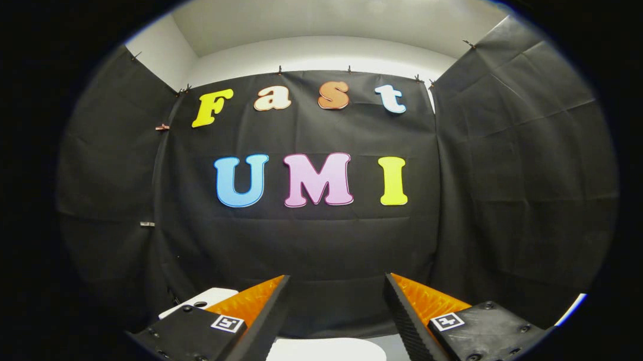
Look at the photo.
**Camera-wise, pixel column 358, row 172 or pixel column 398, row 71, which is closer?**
pixel column 358, row 172

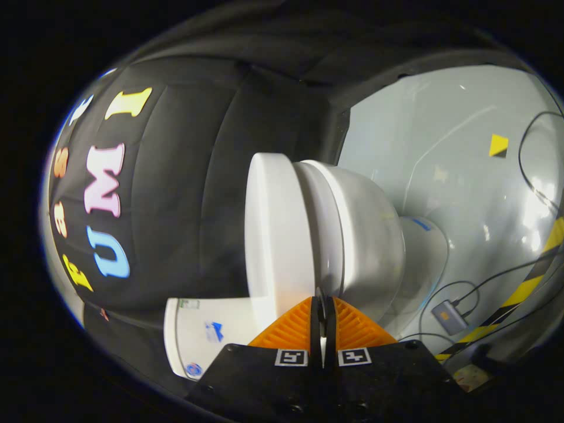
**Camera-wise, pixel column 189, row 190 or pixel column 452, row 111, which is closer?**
pixel column 452, row 111

